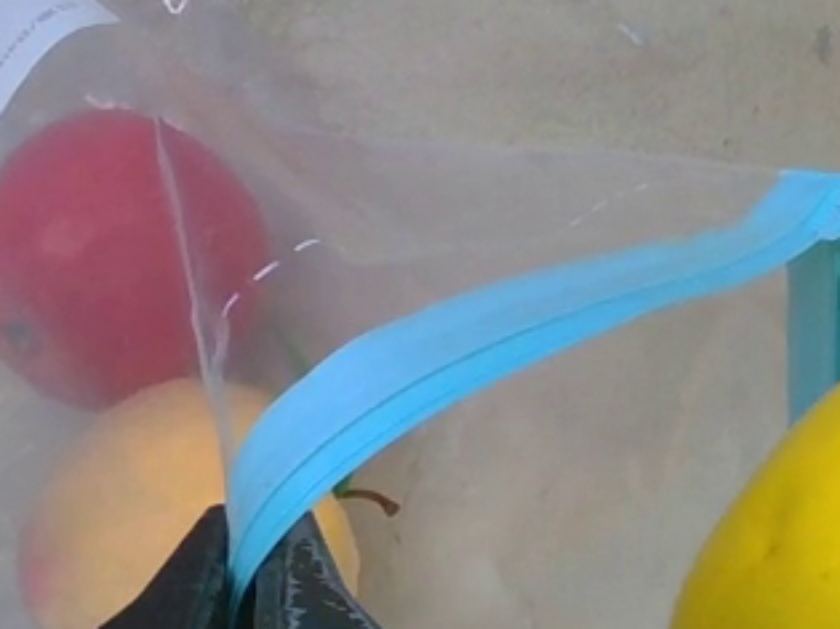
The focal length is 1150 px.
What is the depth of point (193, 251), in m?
0.285
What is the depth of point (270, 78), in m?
0.349
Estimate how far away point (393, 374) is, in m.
0.123
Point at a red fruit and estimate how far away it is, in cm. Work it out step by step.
Location: (73, 262)
Endpoints: (26, 142), (196, 372)
Size in the image = √((196 − 26)² + (372 − 142)²) = 286 px
Actual size ≈ 7.4 cm
Distance from the camera = focal length × actual size / size in the image = 1150 × 7.4 / 286 = 29.8 cm
